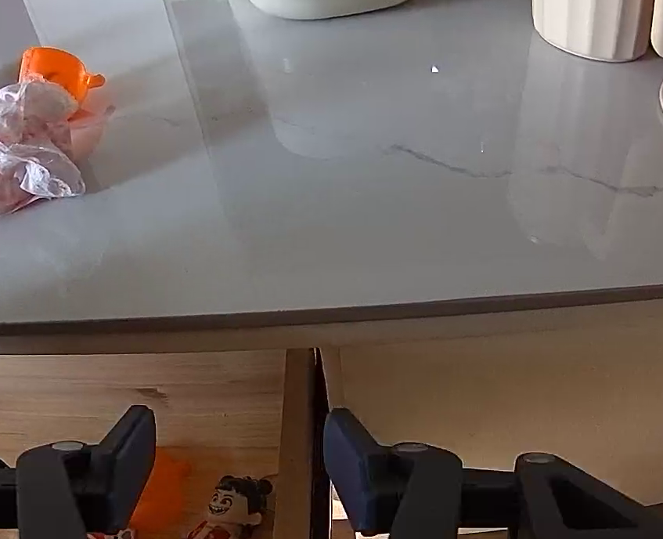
Tell me by how much the figurine at <228, 517> is farther from the camera than the pink bag at <12, 151>. Report lengths in centimetres. Answer: about 5.9 centimeters
How far is the marble table at <310, 190> from where the picture was taken (centimetres)? Answer: about 22.2 centimeters
Tell me by how much the spot at pixel <657, 480> is farther from the camera than the spot at pixel <544, 378>. Report lengths in centimetres. Answer: about 8.8 centimeters
